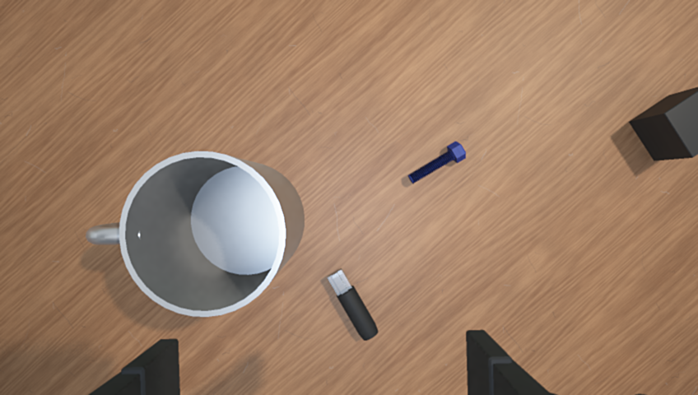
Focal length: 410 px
- Find the depth of the block @ <670, 127>. (in cm) Answer in a sentence.
- The block @ <670, 127> sits 26.5cm from the camera.
- what sideways move puts the gripper in line with the plug @ <353, 305> (cm)? Answer in a sentence.
- The side offset from the fingertips to the plug @ <353, 305> works out to 1.0cm right.
- Alignment to the bolt @ <439, 161>, two components please: lateral and vertical. (in cm) Answer in a sentence.
- Getting the TCP in line with the bolt @ <439, 161> takes 7.1cm right and 7.7cm up.
- From fingertips to the mug @ <206, 231>, what's the distance (cm)? Answer in a sentence.
- The mug @ <206, 231> sits 19.8cm from the gripper's fingertips.
